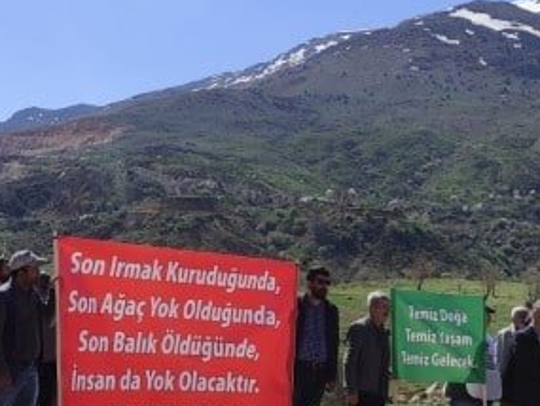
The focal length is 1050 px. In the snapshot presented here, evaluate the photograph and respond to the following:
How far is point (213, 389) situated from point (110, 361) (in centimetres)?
114

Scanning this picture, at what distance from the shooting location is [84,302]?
883 centimetres

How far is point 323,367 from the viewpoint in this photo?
10.8 meters

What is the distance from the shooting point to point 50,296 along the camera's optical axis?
10.9 m

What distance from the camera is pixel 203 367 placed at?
31.4 feet

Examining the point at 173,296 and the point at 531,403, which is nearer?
the point at 173,296

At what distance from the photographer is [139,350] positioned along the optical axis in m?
9.16

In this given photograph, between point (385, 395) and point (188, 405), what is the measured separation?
2538 millimetres

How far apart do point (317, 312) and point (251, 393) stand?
131cm

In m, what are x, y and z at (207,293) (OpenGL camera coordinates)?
(-0.58, -0.83, -9.65)

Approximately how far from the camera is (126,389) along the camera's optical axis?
908 centimetres

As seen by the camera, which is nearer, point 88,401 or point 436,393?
point 88,401

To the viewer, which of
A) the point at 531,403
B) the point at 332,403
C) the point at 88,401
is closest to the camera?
the point at 88,401

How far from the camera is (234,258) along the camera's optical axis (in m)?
9.86

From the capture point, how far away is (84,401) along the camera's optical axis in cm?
878

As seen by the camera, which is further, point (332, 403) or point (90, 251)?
point (332, 403)

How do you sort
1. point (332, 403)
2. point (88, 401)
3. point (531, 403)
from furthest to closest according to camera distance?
point (332, 403)
point (531, 403)
point (88, 401)

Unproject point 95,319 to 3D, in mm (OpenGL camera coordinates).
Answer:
(-1504, -1007, -8915)

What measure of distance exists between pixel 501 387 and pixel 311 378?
7.39 ft

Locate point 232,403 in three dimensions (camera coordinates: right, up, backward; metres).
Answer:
(-0.35, -1.88, -9.76)

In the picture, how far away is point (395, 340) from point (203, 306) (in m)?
2.45

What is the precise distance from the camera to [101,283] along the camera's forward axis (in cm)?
896

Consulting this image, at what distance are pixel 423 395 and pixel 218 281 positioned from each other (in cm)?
1872
